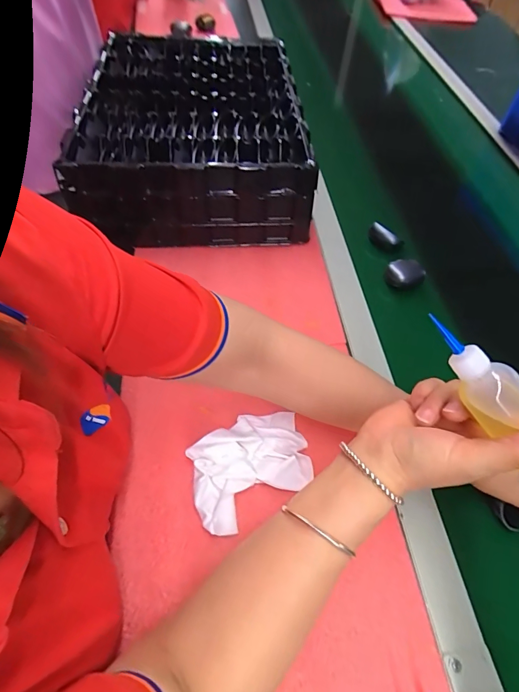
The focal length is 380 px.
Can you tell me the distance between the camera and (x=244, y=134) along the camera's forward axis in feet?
1.75

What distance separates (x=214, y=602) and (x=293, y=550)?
0.07 m

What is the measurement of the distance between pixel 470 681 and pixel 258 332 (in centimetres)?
33.1

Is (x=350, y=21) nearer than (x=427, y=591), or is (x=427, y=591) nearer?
(x=427, y=591)

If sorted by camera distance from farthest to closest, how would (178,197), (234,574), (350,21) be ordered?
(350,21), (178,197), (234,574)

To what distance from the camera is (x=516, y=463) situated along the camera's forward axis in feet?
0.73

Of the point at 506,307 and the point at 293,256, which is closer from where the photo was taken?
the point at 293,256

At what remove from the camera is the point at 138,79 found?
577mm

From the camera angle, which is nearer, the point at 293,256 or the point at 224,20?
the point at 293,256

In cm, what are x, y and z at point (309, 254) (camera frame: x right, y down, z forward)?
(7.2, -13.4, 55.8)

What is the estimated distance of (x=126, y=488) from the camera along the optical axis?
14.48 inches

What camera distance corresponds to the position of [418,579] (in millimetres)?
348

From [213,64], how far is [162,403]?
1.767 ft

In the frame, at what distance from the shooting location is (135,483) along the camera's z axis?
0.37 meters

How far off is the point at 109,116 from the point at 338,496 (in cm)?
54.9

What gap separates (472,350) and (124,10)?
3.388 ft

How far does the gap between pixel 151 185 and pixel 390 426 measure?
38.5cm

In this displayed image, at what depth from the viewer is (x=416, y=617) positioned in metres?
0.33

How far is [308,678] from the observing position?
0.986ft

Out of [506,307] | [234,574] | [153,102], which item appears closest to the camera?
[234,574]

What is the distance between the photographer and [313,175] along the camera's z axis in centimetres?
46.7

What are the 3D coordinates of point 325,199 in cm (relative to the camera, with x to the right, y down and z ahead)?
(10.6, -23.3, 61.2)

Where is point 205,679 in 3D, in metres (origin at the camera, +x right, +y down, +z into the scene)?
(-0.033, 0.204, 0.234)
